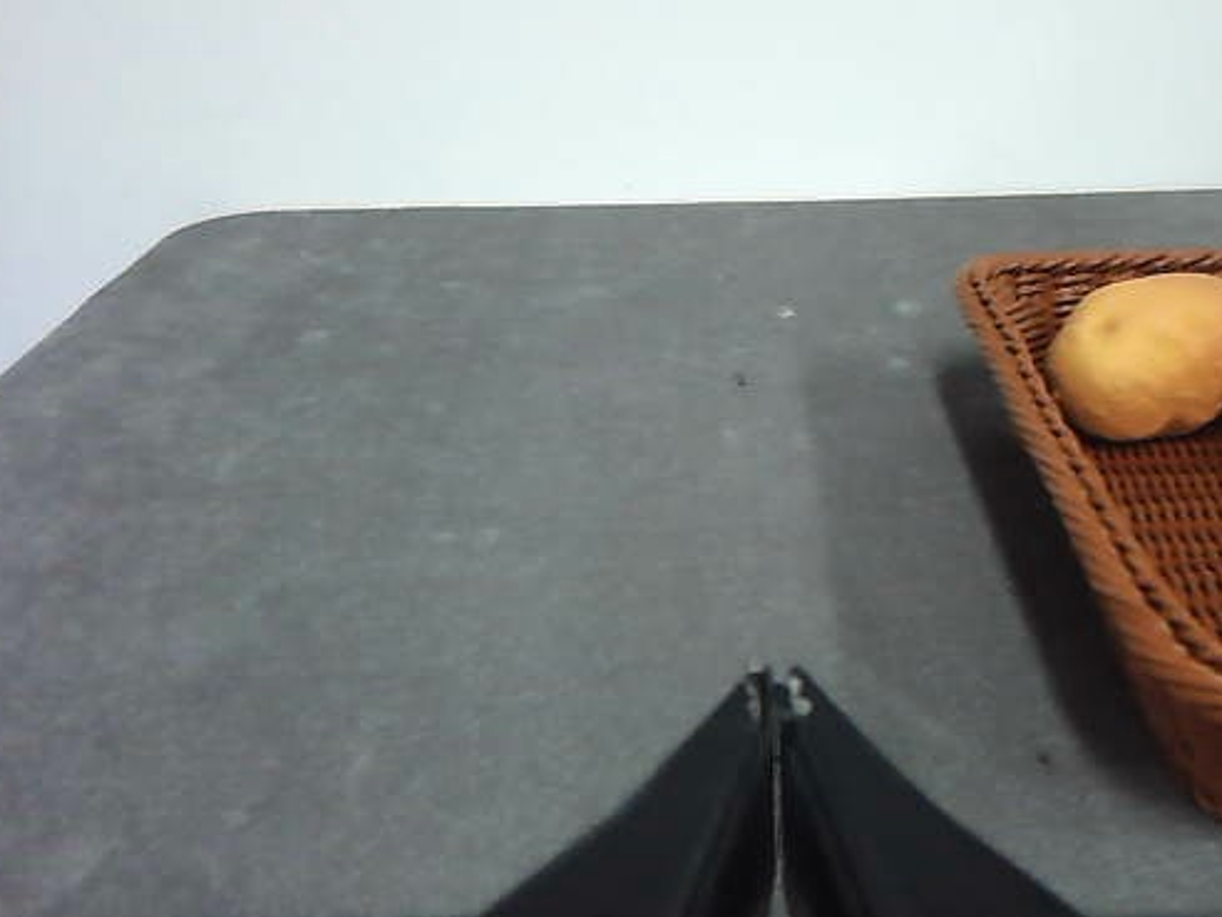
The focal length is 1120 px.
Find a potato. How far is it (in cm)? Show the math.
Pixel: (1158, 351)
Edge pixels: (1152, 278), (1175, 433)
Size in pixels = sqrt((1175 - 1152)^2 + (433 - 278)^2) = 157 px
True size ≈ 6.0 cm
Depth = focal length * true size / size in pixels = 1120 * 6.0 / 157 = 42.8 cm
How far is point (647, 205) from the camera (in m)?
0.76
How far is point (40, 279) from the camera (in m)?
0.74
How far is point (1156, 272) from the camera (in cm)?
47.7
